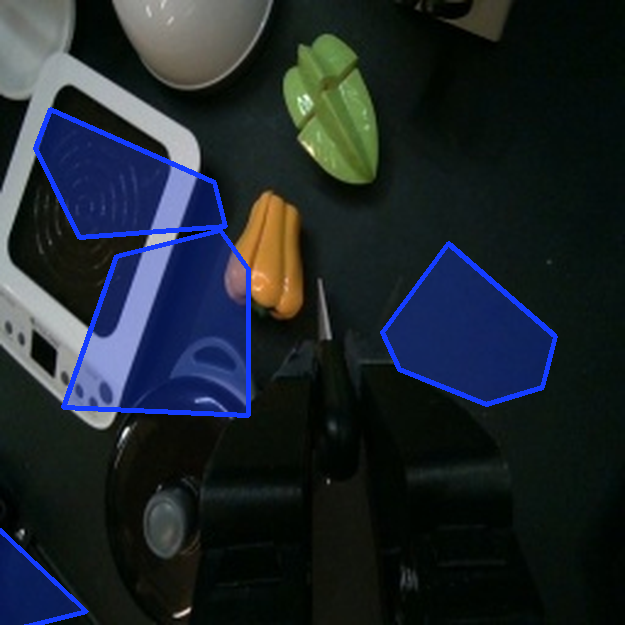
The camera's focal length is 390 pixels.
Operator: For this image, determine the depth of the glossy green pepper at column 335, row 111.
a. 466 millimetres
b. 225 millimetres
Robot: b
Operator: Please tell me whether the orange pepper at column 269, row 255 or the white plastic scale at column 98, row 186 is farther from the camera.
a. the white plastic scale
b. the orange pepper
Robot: a
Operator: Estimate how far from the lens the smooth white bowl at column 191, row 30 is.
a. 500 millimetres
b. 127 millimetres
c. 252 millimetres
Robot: c
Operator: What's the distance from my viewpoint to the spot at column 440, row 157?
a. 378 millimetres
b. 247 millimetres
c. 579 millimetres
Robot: b
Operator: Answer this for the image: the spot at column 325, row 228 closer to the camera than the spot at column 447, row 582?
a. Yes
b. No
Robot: b
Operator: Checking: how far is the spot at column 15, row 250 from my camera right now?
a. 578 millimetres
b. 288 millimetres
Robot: b
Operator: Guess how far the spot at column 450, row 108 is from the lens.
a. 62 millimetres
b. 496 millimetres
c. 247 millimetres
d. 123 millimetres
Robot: c
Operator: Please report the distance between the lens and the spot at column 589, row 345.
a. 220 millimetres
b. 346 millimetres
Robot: a
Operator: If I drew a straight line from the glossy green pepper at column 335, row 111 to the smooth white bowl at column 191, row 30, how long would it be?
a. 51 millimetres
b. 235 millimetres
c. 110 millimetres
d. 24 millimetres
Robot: c
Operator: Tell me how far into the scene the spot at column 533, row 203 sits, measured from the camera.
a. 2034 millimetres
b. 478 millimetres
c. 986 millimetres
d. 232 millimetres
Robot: d
